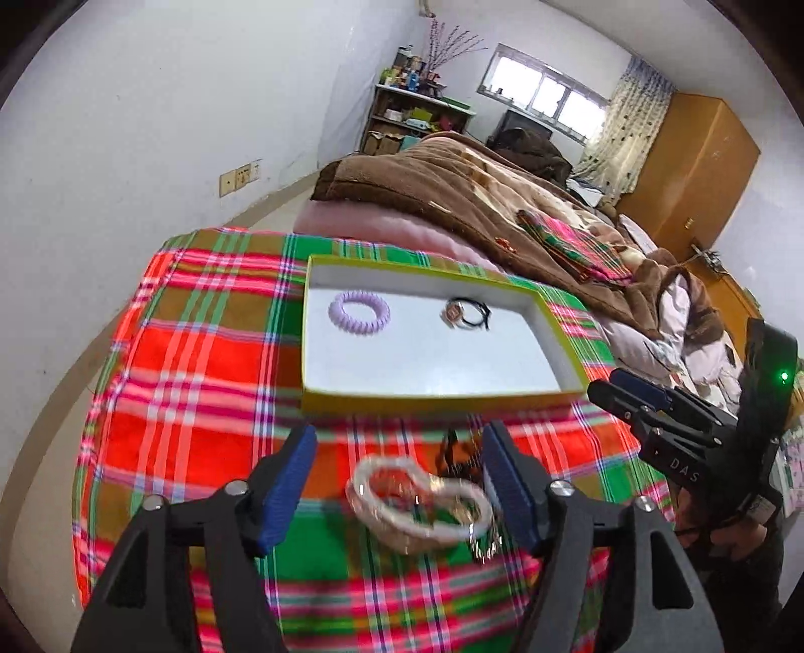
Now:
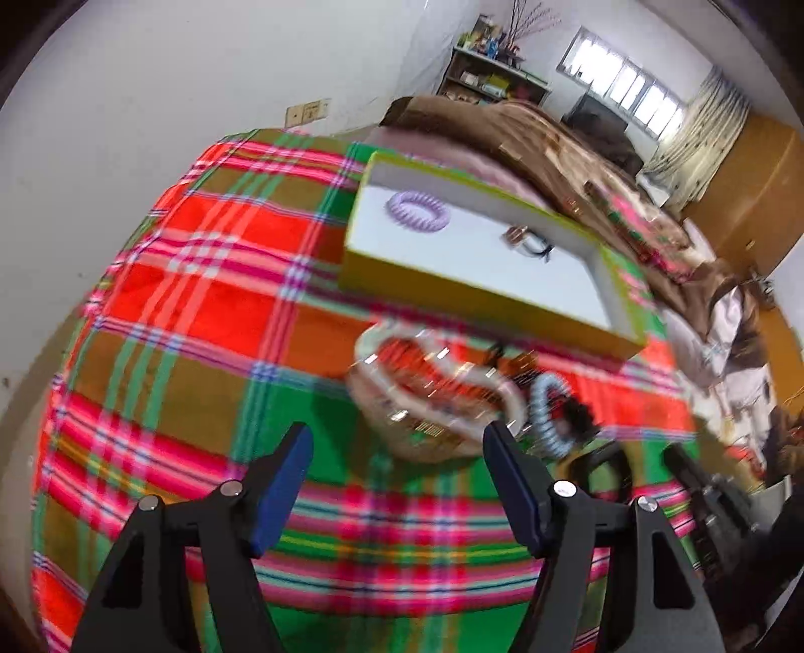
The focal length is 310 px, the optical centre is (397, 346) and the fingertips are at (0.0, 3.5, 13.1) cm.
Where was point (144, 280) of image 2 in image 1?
[128, 428]
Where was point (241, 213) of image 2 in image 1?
[199, 345]
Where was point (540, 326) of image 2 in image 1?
[488, 405]
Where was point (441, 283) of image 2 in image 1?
[395, 401]
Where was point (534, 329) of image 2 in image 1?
[482, 408]
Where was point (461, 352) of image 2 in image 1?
[418, 452]
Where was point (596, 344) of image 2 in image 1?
[542, 402]
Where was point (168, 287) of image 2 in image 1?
[153, 436]
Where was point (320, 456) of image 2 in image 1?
[324, 556]
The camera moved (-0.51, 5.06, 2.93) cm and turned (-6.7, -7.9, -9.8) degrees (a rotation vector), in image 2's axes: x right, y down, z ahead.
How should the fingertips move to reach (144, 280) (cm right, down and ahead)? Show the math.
Match in image 1: (128, 428)
Lens distortion: too large to triangulate
Estimated depth ≈ 14.7 cm
Right of the camera ≈ -16.3 cm
Down from the camera ≈ -4.3 cm
Offset = (right, down, depth) - fingertips = (-16.3, -4.3, 14.7) - (0.0, 3.5, 13.1) = (-16.3, -7.8, 1.6) cm
Would closing now pinch that exact spot? no
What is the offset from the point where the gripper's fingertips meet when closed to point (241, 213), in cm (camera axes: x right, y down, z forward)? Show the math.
Match in image 1: (199, 345)
Lens distortion: too large to triangulate
Estimated depth ≈ 19.8 cm
Right of the camera ≈ -11.8 cm
Down from the camera ≈ -10.1 cm
Offset = (right, down, depth) - fingertips = (-11.8, -10.1, 19.8) - (0.0, 3.5, 13.1) = (-11.8, -13.6, 6.7) cm
Would closing now pinch that exact spot? no
